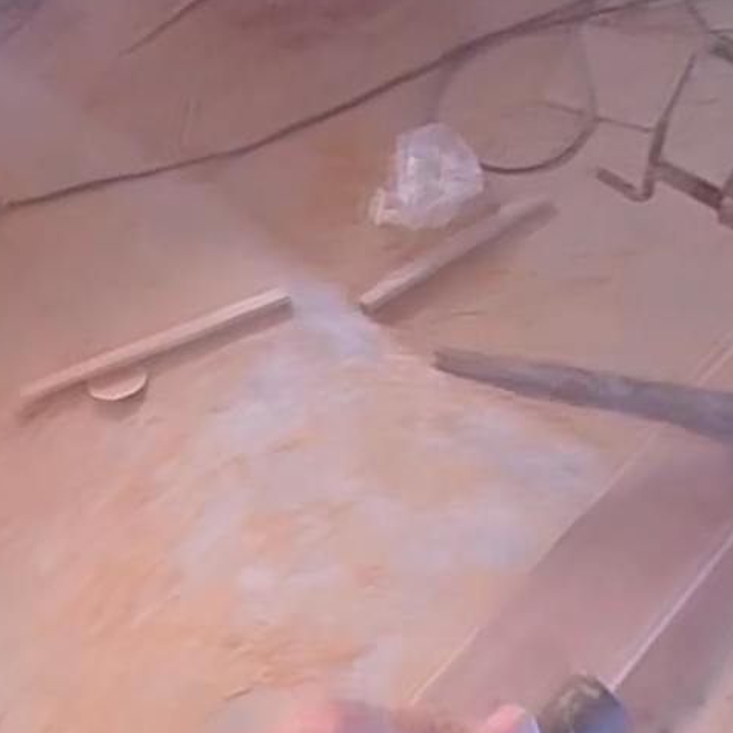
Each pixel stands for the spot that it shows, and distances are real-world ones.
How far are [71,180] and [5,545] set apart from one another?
89.3cm

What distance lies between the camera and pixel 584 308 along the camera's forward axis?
1.734m

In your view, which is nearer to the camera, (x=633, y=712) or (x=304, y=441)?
(x=633, y=712)

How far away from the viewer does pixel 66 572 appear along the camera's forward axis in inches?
52.05

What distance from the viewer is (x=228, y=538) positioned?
135.4cm

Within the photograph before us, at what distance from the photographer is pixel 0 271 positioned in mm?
1808

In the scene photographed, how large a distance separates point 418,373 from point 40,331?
0.712 m

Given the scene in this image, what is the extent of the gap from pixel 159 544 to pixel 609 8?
1776 mm

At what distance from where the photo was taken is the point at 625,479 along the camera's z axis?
1.980ft

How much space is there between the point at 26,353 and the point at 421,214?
31.30 inches

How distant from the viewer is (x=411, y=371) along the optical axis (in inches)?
61.66

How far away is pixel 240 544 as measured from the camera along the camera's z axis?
135.0 cm

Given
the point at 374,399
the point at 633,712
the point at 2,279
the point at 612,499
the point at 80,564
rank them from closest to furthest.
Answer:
the point at 633,712, the point at 612,499, the point at 80,564, the point at 374,399, the point at 2,279

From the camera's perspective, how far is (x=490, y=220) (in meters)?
1.901

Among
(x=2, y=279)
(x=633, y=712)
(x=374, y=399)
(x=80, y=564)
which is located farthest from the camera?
(x=2, y=279)

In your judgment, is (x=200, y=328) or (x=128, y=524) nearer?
(x=128, y=524)

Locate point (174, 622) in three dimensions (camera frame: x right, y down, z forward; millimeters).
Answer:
(-263, 352, 1262)

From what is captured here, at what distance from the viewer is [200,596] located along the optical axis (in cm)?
128.4

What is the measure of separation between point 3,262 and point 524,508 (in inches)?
43.83

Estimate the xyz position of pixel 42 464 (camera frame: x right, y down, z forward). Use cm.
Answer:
(-51.3, 15.6, 146.6)

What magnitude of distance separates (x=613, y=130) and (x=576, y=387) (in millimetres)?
1463

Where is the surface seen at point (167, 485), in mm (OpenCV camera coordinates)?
(-306, 184, 1420)

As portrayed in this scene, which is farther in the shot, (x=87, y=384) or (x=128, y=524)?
(x=87, y=384)
